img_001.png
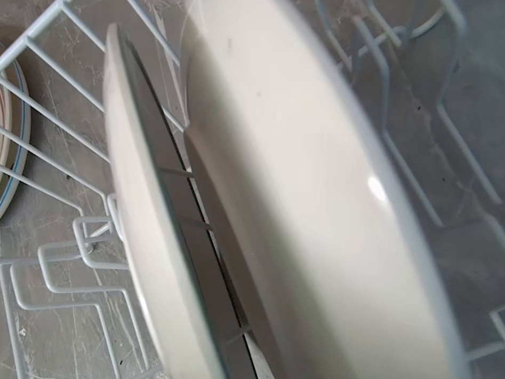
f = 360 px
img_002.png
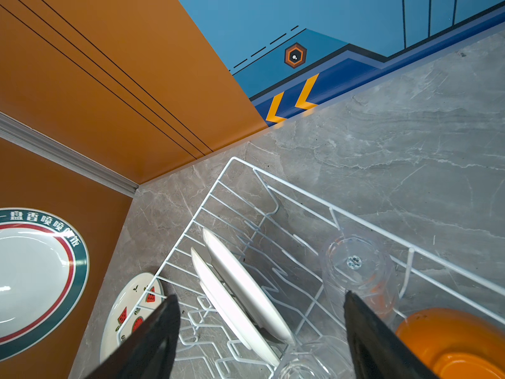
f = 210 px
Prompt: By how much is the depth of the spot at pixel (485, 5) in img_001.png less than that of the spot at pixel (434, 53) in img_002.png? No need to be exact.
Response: 16 centimetres.

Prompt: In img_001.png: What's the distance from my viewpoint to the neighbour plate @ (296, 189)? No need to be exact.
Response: 6 centimetres.

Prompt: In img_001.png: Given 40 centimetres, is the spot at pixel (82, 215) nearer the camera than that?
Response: Yep.

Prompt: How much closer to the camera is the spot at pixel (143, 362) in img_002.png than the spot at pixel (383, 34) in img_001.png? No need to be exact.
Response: 16 centimetres.

